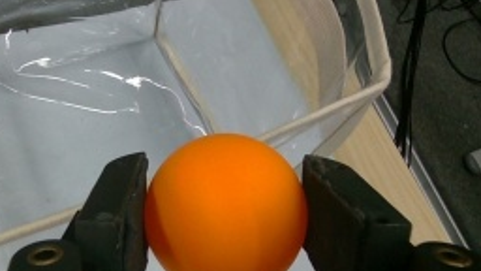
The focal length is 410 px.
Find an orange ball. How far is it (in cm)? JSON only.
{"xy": [226, 207], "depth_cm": 8.2}
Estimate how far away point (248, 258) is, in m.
0.082
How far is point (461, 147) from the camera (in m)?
1.279
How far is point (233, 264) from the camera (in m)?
0.082
